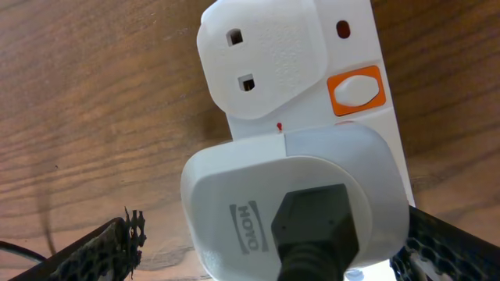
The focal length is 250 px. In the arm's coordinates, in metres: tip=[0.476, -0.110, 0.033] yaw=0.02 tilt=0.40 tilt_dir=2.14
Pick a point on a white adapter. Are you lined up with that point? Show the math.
White adapter: pixel (289, 204)
Going straight down, the gripper lands at: (247, 232)
Gap right in the picture ≈ 0.016 m
Gap up in the picture ≈ 0.022 m
Picture right, in the arm's axes = (cos(yaw), sin(yaw)) = (cos(0.02), sin(0.02)) = (1.000, 0.020)
Picture up, in the arm's axes = (-sin(yaw), cos(yaw)) = (-0.020, 1.000)
Move = gap right × picture right + gap up × picture up = 0.016 × (1.000, 0.020) + 0.022 × (-0.020, 1.000) = (0.016, 0.022) m
Goal = tip + move = (0.476, -0.110) + (0.016, 0.022) = (0.492, -0.088) m
Length of the move = √(0.016² + 0.022²) = 0.027 m
Lined up (within 0.02 m)? 0.027 ≥ 0.02, so no
